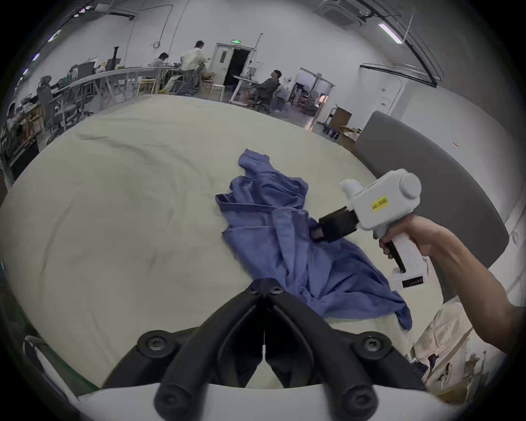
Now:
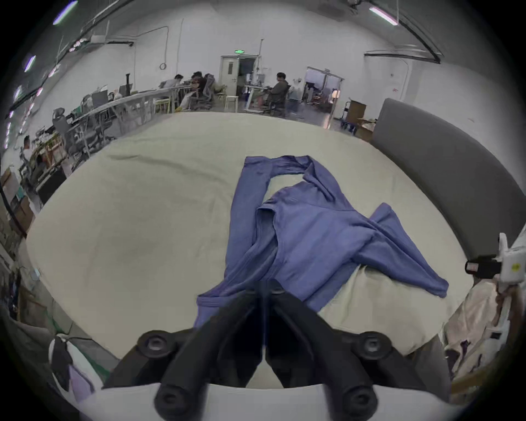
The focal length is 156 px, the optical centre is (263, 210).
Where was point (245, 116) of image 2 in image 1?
[230, 107]
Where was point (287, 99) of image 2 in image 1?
[274, 96]
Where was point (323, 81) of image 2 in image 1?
[313, 84]
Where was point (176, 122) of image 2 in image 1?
[157, 104]
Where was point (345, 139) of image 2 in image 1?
[328, 145]
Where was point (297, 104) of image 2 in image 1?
[283, 102]
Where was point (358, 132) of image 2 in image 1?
[339, 139]
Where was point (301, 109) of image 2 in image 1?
[286, 108]
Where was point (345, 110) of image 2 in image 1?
[330, 116]
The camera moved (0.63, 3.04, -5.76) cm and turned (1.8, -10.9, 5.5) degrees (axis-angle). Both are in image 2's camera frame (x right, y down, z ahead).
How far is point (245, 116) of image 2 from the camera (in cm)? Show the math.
Match in image 1: (230, 107)
Lens distortion: too large to triangulate
Depth ≈ 107.0 cm
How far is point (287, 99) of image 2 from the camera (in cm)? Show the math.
Match in image 1: (274, 96)
Lens distortion: too large to triangulate
Depth ≈ 475.5 cm
